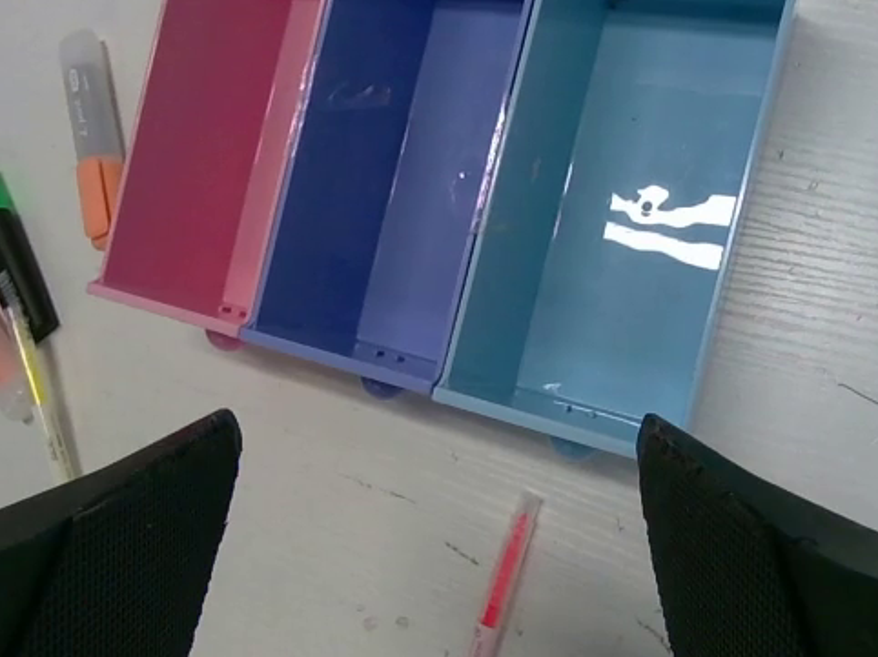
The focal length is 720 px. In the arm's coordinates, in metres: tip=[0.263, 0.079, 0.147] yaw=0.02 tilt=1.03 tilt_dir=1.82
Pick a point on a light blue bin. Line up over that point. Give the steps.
Light blue bin: pixel (649, 212)
Where the gripper would land: (519, 426)
Offset right in the image ≈ 0.031 m
Offset up in the image ≈ 0.079 m
Image right, in the arm's axes = (cos(yaw), sin(yaw)) = (cos(0.02), sin(0.02)) = (1.000, 0.020)
Image up, in the arm's axes = (-sin(yaw), cos(yaw)) = (-0.020, 1.000)
Move = offset right × image right + offset up × image up = 0.031 × (1.000, 0.020) + 0.079 × (-0.020, 1.000) = (0.029, 0.080) m
Target = tip + move = (0.263, 0.079) + (0.029, 0.080) = (0.292, 0.159) m
Length of the move = √(0.029² + 0.080²) = 0.085 m
Already lined up (within 0.02 m)? 0.085 ≥ 0.02, so no
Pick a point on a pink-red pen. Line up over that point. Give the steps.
Pink-red pen: pixel (485, 639)
Where the gripper would land: (519, 426)
Offset right in the image ≈ -0.038 m
Offset up in the image ≈ -0.086 m
Image right, in the arm's axes = (cos(yaw), sin(yaw)) = (cos(0.02), sin(0.02)) = (1.000, 0.020)
Image up, in the arm's axes = (-sin(yaw), cos(yaw)) = (-0.020, 1.000)
Move = offset right × image right + offset up × image up = -0.038 × (1.000, 0.020) + (-0.086) × (-0.020, 1.000) = (-0.036, -0.087) m
Target = tip + move = (0.263, 0.079) + (-0.036, -0.087) = (0.227, -0.008) m
Length of the move = √((-0.036)² + (-0.087)²) = 0.094 m
Already lined up (within 0.02 m)? 0.094 ≥ 0.02, so no
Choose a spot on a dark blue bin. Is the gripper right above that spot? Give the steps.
Dark blue bin: pixel (412, 121)
Where the gripper would land: (519, 426)
Offset right in the image ≈ -0.067 m
Offset up in the image ≈ 0.128 m
Image right, in the arm's axes = (cos(yaw), sin(yaw)) = (cos(0.02), sin(0.02)) = (1.000, 0.020)
Image up, in the arm's axes = (-sin(yaw), cos(yaw)) = (-0.020, 1.000)
Move = offset right × image right + offset up × image up = -0.067 × (1.000, 0.020) + 0.128 × (-0.020, 1.000) = (-0.070, 0.127) m
Target = tip + move = (0.263, 0.079) + (-0.070, 0.127) = (0.193, 0.206) m
Length of the move = √((-0.070)² + 0.127²) = 0.145 m
Lined up (within 0.02 m)? 0.145 ≥ 0.02, so no
